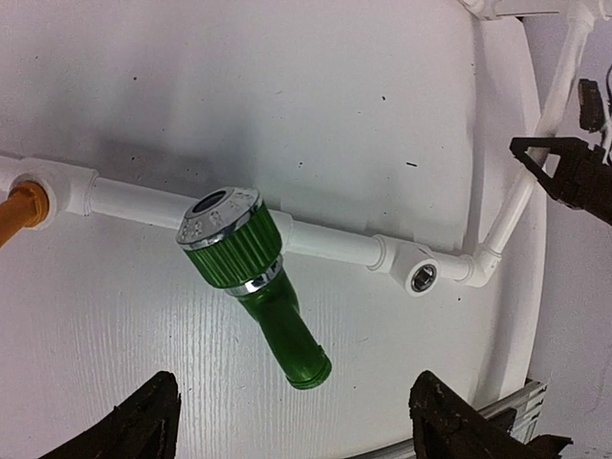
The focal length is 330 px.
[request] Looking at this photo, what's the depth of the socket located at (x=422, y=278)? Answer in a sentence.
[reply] The socket located at (x=422, y=278) has a depth from the camera of 0.265 metres.
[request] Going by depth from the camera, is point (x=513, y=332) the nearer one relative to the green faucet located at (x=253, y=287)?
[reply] no
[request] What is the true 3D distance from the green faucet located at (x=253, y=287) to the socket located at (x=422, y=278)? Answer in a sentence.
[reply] The distance separating the green faucet located at (x=253, y=287) and the socket located at (x=422, y=278) is roughly 0.188 metres.
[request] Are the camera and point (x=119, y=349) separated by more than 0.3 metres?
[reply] no
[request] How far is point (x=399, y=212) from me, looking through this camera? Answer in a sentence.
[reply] Point (x=399, y=212) appears at a camera distance of 0.322 metres.
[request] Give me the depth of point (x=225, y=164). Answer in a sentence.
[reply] In this image, the depth of point (x=225, y=164) is roughly 0.258 metres.
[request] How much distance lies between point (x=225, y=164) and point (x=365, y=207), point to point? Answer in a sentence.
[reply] As the crow flies, point (x=225, y=164) to point (x=365, y=207) is 0.137 metres.
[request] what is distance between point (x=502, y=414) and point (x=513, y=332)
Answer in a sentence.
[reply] distance from point (x=502, y=414) to point (x=513, y=332) is roughly 0.140 metres
